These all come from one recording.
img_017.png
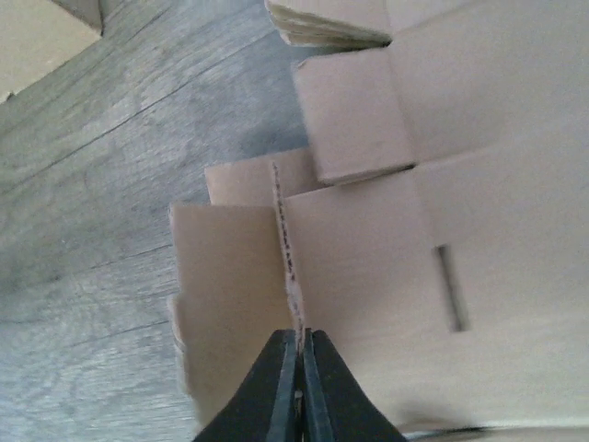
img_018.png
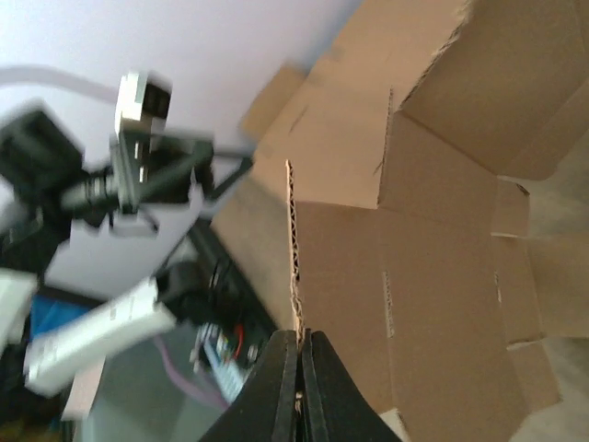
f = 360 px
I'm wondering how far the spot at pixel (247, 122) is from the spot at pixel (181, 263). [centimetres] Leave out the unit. 37.6
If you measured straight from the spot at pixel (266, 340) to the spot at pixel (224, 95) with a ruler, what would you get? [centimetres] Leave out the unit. 49.7
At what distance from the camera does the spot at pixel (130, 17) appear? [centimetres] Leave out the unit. 60.3
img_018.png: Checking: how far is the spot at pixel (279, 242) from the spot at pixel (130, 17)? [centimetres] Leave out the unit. 45.7
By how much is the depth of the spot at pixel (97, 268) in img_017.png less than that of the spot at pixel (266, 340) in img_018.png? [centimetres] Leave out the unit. 31.2
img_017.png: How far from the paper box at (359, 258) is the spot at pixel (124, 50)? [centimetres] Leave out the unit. 19.3
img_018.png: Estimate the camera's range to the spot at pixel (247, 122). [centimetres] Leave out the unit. 77.6
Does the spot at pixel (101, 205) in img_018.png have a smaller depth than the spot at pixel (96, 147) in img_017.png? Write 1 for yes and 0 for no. 0
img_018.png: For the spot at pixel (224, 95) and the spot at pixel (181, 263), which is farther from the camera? spot at pixel (224, 95)
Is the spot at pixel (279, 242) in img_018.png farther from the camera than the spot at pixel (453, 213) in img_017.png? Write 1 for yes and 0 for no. 1
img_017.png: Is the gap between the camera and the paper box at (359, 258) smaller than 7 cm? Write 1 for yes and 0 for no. 0
